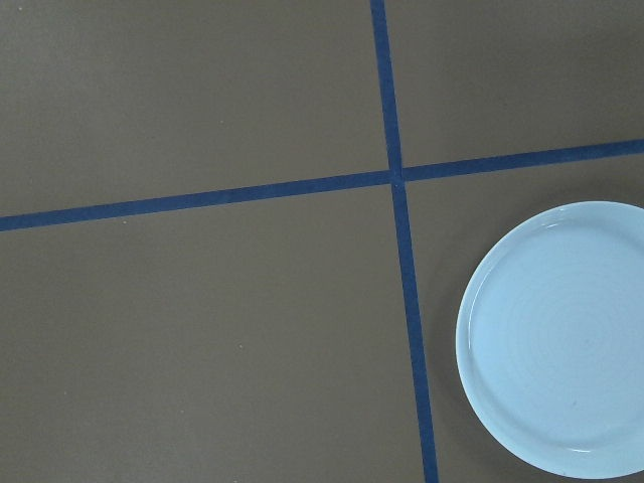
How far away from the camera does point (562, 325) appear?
333 millimetres

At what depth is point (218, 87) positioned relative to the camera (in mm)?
342

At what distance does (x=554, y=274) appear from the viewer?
1.087ft

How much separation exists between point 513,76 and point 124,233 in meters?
0.30

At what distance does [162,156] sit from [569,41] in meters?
0.30

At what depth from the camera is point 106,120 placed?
13.61 inches

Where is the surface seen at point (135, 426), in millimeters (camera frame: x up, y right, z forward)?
(-130, -138, 351)

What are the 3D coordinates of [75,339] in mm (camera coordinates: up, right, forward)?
(-66, -182, 351)

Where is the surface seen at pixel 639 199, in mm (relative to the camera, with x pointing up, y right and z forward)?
(36, 223, 332)

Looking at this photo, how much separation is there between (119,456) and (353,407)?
0.585 feet

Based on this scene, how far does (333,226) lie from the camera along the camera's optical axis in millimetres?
341

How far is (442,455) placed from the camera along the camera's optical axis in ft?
1.12

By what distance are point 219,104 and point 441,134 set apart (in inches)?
6.30

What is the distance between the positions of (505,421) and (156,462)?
254 millimetres

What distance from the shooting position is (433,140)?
337 millimetres

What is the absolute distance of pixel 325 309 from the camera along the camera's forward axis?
1.125 feet

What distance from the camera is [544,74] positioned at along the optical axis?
1.092 feet

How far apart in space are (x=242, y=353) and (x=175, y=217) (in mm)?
110
